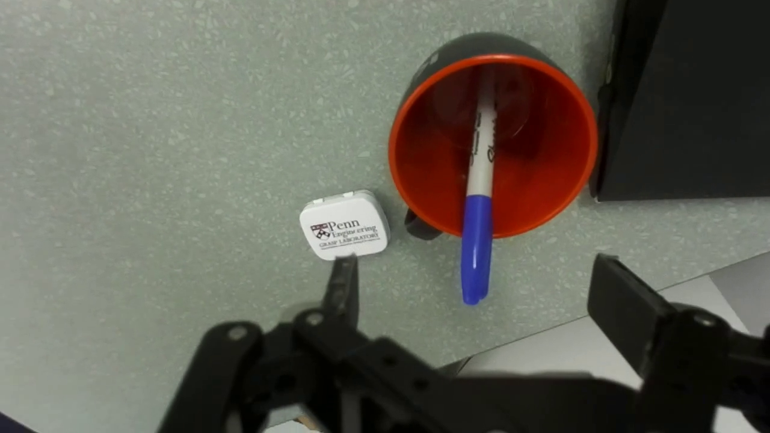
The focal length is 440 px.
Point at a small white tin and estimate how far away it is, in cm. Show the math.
Location: (346, 225)
Edges: (304, 233), (386, 218)
Size in pixels = √((386 − 304)² + (233 − 218)²) = 83 px
Real size ≈ 6.2 cm
Distance = focal length × real size / size in pixels = 440 × 6.2 / 83 = 32.9 cm
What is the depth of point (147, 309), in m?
0.418
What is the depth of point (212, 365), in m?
0.097
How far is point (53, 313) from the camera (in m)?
0.436
